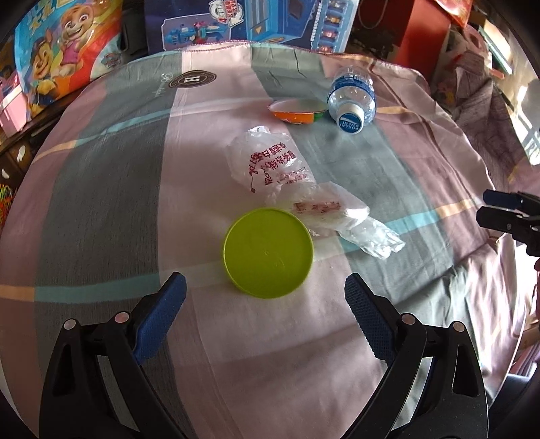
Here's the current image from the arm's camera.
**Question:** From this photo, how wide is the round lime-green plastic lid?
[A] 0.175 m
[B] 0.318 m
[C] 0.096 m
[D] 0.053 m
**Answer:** [D]

